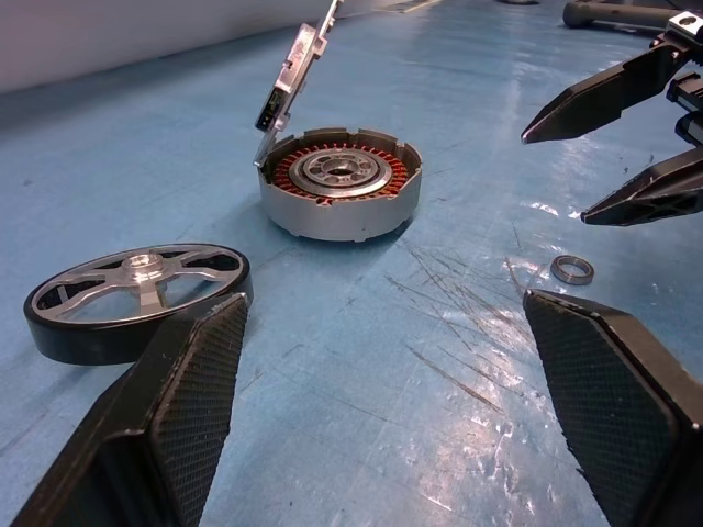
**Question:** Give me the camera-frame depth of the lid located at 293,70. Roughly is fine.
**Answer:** It's about 0.20 metres away.

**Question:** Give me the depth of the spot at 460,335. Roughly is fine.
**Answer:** It's about 0.18 metres away.

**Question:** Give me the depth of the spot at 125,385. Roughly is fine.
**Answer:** It's about 0.07 metres away.

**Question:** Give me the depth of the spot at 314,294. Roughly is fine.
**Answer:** It's about 0.20 metres away.

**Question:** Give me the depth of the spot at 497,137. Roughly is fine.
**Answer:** It's about 0.35 metres away.

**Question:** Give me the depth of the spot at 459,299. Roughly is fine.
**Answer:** It's about 0.20 metres away.

